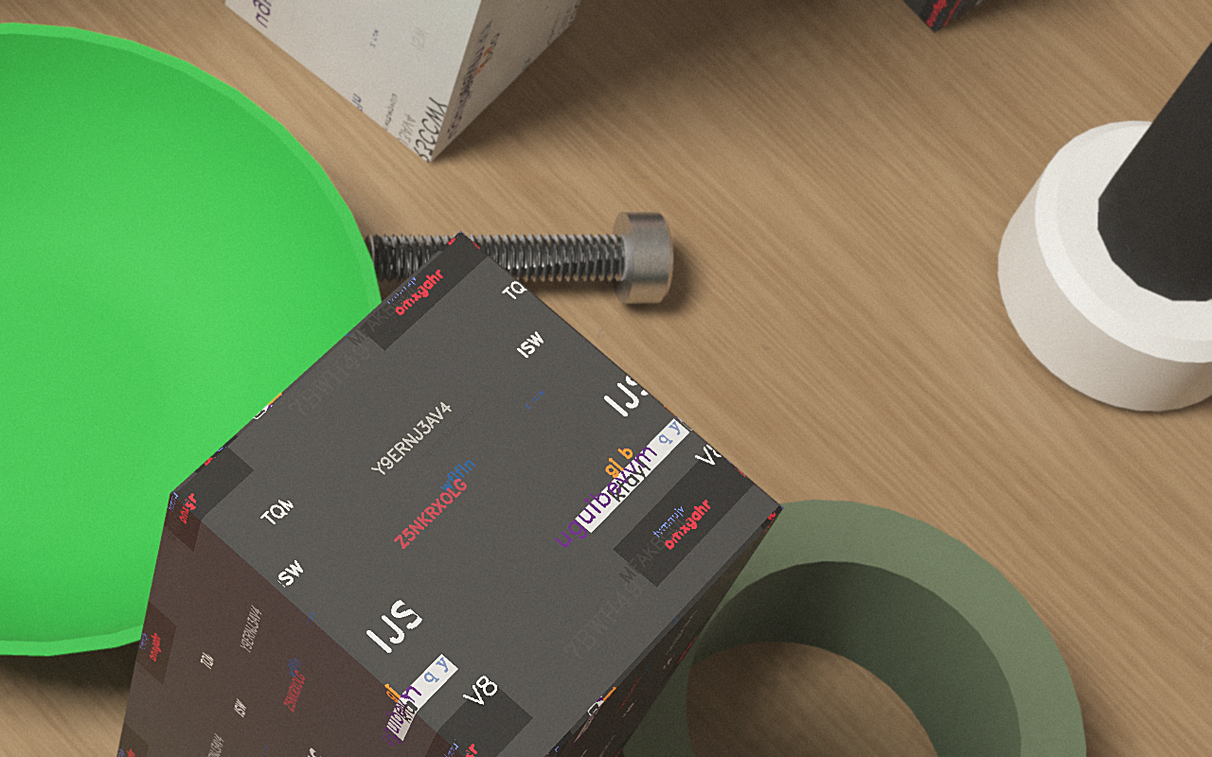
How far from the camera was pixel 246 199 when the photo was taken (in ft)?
2.122

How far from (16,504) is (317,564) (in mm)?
218

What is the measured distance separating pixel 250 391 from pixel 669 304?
113 millimetres

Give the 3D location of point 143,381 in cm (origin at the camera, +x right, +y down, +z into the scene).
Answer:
(-10.8, 0.1, 64.2)

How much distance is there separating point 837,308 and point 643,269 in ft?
0.195

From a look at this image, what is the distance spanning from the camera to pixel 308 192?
2.087 ft

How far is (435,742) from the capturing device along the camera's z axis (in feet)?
1.369

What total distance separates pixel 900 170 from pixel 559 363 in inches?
11.60

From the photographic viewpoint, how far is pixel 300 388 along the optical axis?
0.435 metres

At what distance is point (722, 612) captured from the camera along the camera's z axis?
1.998 ft

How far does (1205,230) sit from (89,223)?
0.875ft

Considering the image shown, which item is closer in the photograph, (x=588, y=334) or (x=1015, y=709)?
(x=1015, y=709)

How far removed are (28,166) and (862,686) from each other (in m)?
0.233

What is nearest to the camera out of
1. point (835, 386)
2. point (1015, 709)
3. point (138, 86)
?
point (1015, 709)

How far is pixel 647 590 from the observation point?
1.418 ft

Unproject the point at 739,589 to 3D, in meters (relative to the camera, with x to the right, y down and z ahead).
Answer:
(0.029, 0.046, 0.602)

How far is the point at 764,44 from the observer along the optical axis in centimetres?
73.4

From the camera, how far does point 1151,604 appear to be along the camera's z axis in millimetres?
681

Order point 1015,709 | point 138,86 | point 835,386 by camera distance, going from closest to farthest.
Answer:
point 1015,709 < point 138,86 < point 835,386

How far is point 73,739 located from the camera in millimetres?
603

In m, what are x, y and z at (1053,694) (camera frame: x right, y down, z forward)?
(0.099, 0.070, 0.608)

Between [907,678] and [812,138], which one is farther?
[812,138]
